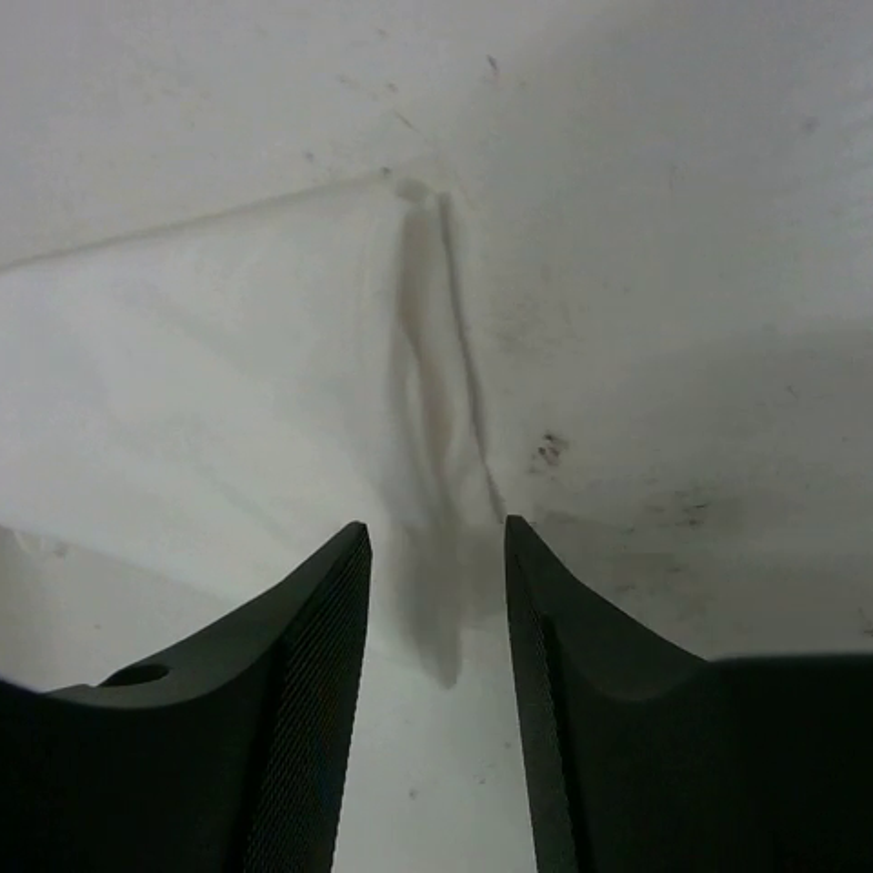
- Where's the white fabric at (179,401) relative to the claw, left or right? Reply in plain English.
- From what I can see, left.
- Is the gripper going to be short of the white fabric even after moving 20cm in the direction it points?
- no
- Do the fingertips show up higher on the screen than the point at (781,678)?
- Yes.
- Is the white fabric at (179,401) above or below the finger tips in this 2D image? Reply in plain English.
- The white fabric at (179,401) appears above the finger tips in the 2D image.
